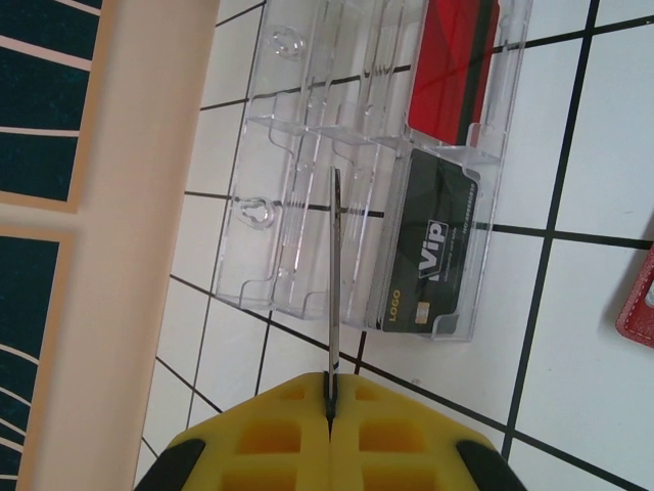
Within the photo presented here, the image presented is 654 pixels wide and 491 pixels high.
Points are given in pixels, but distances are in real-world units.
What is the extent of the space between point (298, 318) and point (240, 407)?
240mm

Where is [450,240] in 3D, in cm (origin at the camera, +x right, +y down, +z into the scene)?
(6.4, -0.4, 20.7)

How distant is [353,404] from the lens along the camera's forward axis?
0.07 metres

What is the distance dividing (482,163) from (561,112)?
0.145 feet

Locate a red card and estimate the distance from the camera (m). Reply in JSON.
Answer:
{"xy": [450, 61], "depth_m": 0.208}

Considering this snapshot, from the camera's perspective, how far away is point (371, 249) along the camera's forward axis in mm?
273

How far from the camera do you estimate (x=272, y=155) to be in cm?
36.4

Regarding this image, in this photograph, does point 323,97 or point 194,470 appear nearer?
point 194,470

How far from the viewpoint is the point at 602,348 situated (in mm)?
176

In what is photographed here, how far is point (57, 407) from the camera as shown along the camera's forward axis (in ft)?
1.47

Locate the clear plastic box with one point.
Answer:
[307,205]

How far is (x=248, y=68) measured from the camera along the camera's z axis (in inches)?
16.13

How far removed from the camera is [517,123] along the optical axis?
21.4 centimetres

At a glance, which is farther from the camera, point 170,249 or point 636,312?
point 170,249

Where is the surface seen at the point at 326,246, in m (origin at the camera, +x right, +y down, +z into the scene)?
(0.001, -0.001, 0.303)

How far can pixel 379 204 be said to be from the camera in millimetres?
273

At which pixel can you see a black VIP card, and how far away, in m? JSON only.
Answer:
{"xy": [428, 256], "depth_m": 0.198}

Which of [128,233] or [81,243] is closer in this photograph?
[81,243]

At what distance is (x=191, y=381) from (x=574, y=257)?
37.0cm

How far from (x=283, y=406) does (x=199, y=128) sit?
45.2 centimetres
